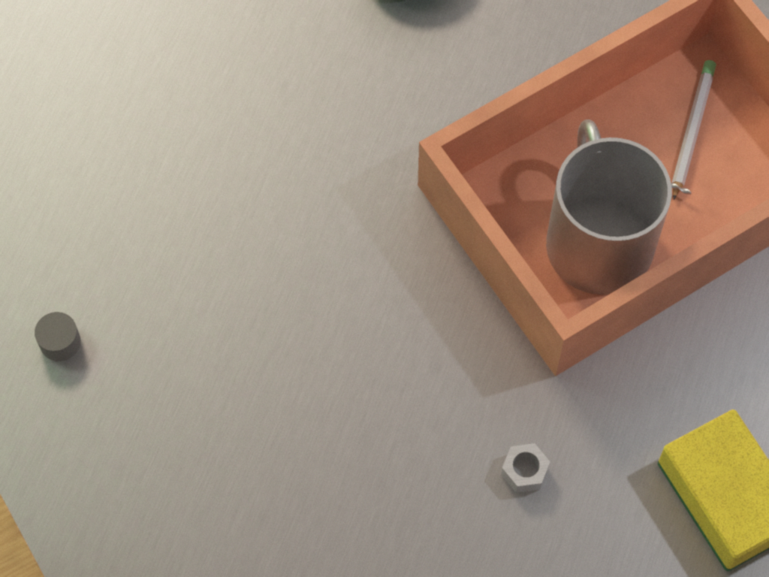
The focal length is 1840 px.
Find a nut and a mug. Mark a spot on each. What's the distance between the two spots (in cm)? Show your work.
Nut: pixel (529, 454), depth ~ 140.9 cm
Mug: pixel (608, 206), depth ~ 149.9 cm
Gap in the image plane ~ 20.8 cm
Depth gap = 149.9 - 140.9 = 9.0 cm
Total distance = sqrt(gap in the image plane**2 + depth gap**2) = sqrt(20.8**2 + 9.0**2) = 22.7 cm
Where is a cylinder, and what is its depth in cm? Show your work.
Position in the image: (57, 336)
Edge pixels: (47, 314), (67, 358)
Size in the image = sqrt((67 - 47)**2 + (358 - 314)**2) = 48 px
Real size ~ 3.8 cm
Distance from the camera = focal length * real size / size in the image = 1840 * 3.8 / 48 = 145.7 cm
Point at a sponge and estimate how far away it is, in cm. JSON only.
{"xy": [722, 487], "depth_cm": 136.9}
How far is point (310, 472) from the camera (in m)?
1.415
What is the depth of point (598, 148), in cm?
142.2
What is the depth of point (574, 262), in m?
1.437
